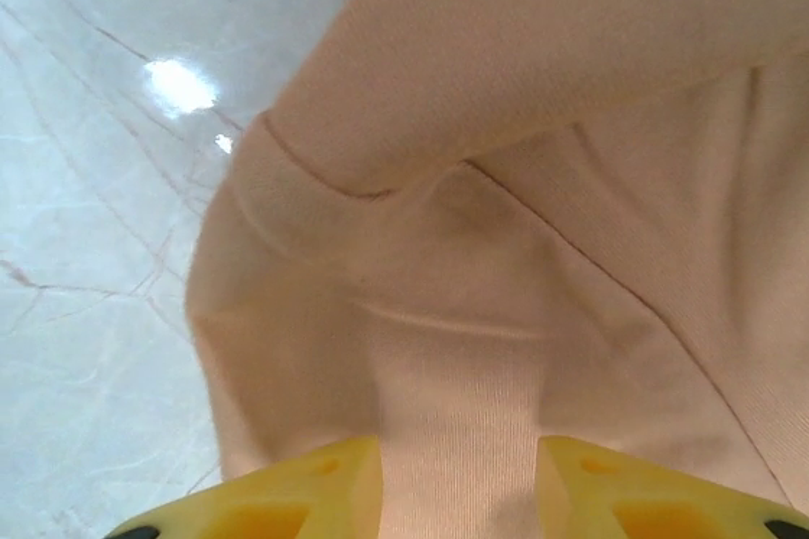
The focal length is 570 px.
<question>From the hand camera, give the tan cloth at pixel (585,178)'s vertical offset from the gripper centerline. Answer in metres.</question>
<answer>0.044 m up</answer>
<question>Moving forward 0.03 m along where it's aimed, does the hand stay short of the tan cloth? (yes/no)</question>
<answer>No</answer>
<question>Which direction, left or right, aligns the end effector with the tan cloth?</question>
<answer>Right</answer>
